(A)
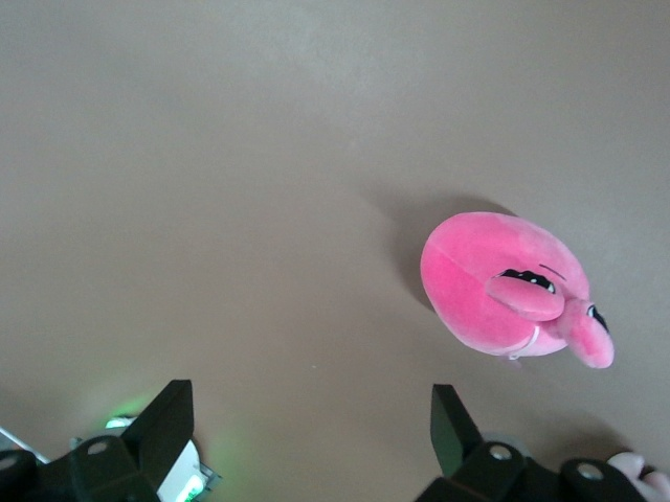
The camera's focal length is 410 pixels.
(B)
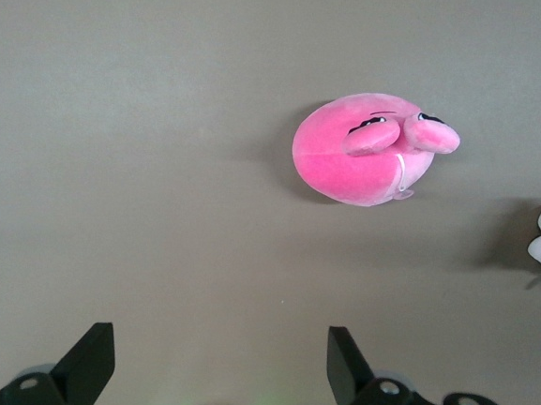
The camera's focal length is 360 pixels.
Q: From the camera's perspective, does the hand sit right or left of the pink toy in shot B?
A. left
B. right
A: A.
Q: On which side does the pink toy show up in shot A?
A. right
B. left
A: A.
